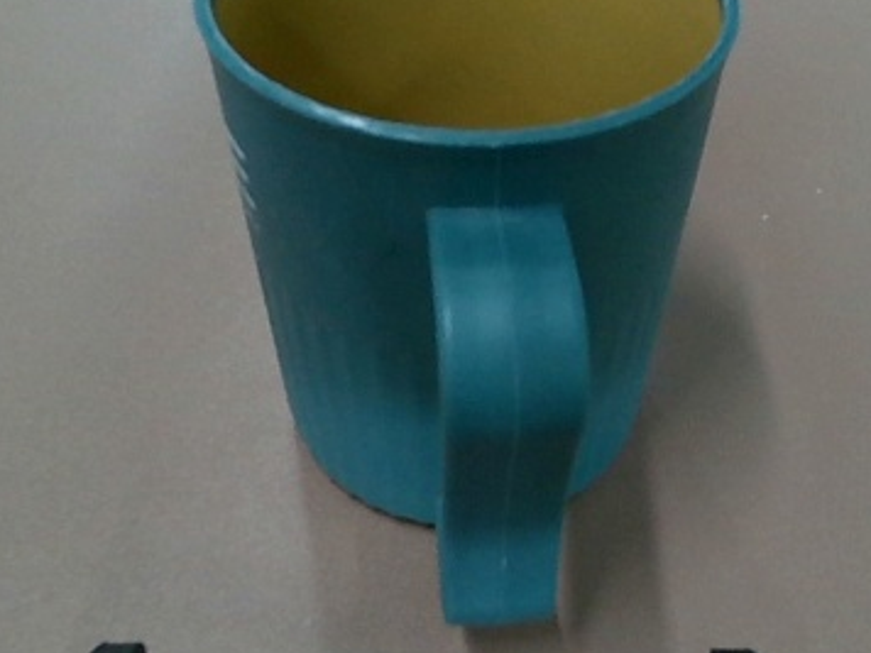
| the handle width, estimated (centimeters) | 1.7 |
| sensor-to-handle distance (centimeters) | 11.5 |
